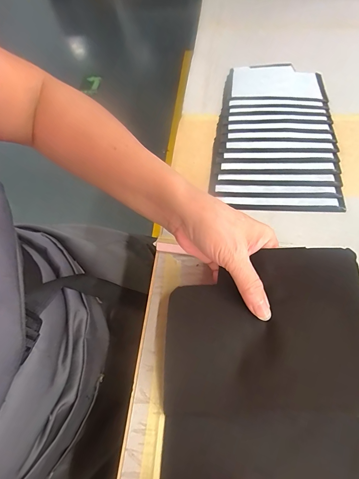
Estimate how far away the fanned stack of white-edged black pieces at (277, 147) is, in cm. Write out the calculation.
Opposite edges: (279, 64), (279, 211)
Physical size ≈ 23.3 cm
Size in pixels = 211 - 64 = 147 px
Focal length ≈ 280 px
Depth = focal length * physical size / size in pixels = 280 * 23.3 / 147 = 44.4 cm
